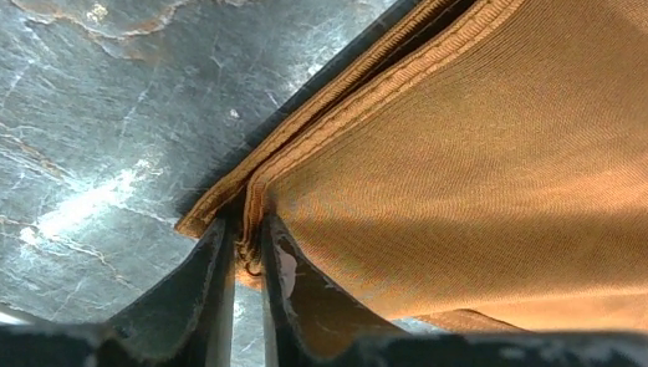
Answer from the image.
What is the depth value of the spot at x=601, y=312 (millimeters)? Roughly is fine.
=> 235 mm
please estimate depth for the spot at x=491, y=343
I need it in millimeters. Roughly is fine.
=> 35 mm
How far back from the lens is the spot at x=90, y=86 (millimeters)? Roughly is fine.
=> 104 mm
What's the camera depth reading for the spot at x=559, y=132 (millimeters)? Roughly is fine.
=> 147 mm
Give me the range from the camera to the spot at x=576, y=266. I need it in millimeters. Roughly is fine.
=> 201 mm
